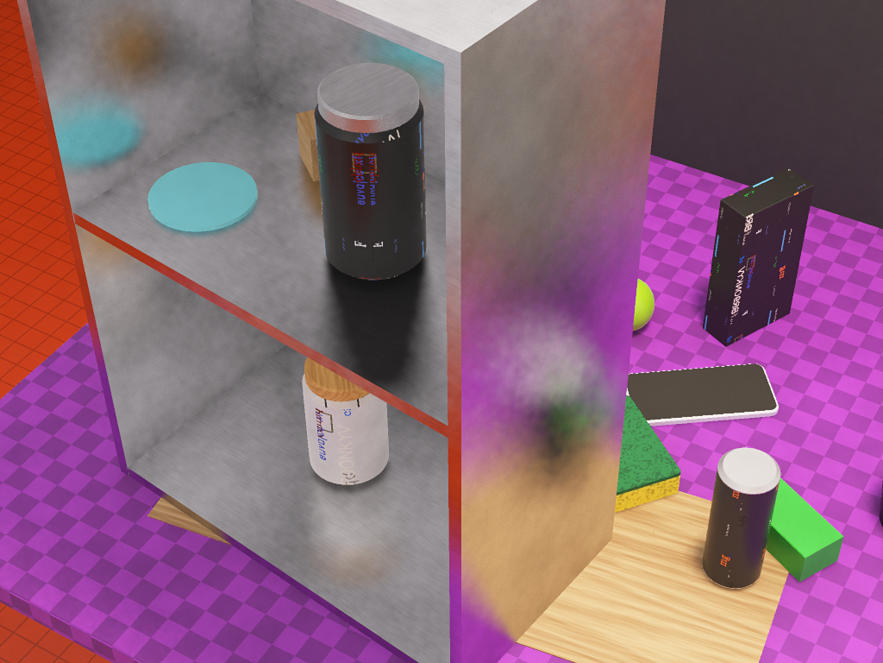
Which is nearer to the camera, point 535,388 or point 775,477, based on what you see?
point 535,388

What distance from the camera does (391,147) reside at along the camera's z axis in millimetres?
1109

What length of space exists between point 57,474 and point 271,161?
40.0 centimetres

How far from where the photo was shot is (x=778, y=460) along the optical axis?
4.878ft

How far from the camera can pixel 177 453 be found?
1.48m

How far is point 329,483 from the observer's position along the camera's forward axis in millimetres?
1452

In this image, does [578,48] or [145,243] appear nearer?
[578,48]

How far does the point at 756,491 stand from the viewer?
128.1 centimetres

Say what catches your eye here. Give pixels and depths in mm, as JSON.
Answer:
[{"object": "phone", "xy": [703, 394], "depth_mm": 1543}, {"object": "coaster", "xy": [203, 197], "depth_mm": 1270}]

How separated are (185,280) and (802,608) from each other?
0.61 m

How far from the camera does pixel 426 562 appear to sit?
4.529ft

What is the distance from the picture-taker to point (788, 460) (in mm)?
1487

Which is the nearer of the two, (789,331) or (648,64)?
(648,64)

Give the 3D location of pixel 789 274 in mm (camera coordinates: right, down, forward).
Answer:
(363, -59, 1599)

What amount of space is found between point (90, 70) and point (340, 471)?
442 millimetres

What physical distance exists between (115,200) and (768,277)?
681mm

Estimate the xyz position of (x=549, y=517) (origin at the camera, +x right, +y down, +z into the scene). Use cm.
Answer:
(9.0, 15.4, 126.9)

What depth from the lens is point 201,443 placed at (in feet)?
4.90
